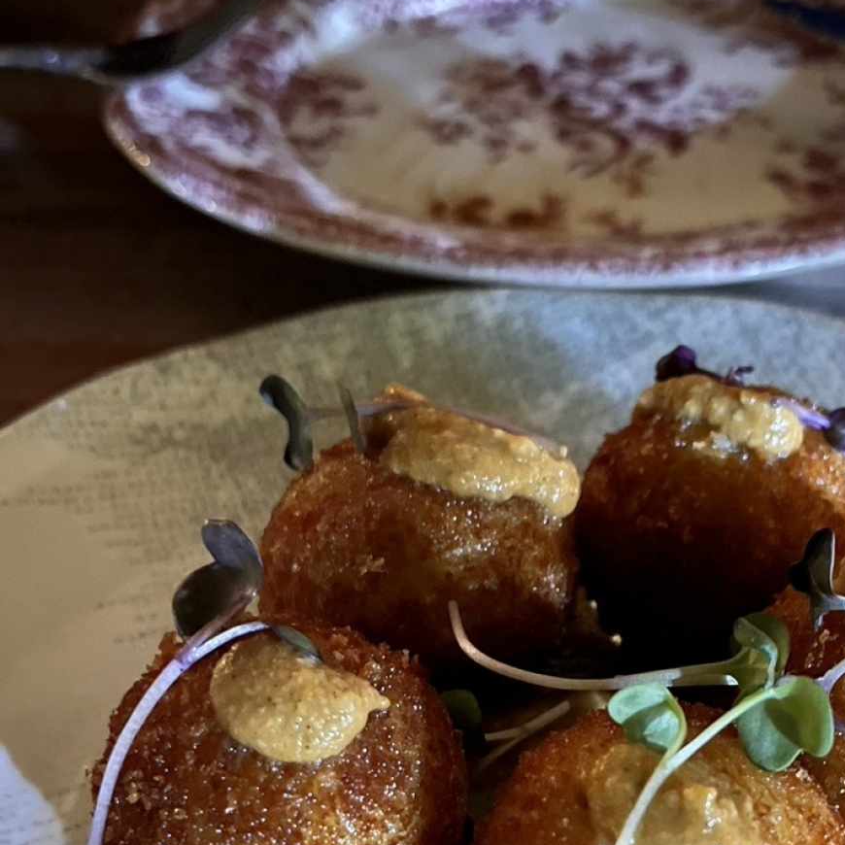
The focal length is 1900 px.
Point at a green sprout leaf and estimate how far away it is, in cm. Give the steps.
Position in the image: (788, 724)
Endpoints: (748, 753), (827, 695)
Span in pixels = √((827 - 748)² + (753 - 695)²) = 98 px
True span ≈ 1.1 cm
Distance = focal length × true span / span in pixels = 1900 × 1.1 / 98 = 21.3 cm
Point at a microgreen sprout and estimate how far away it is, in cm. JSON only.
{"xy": [198, 642], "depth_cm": 21.5}
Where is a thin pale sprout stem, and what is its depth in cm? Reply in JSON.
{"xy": [633, 828], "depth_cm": 19.9}
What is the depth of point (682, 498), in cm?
25.5
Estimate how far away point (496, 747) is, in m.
0.253
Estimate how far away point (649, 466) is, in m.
0.257
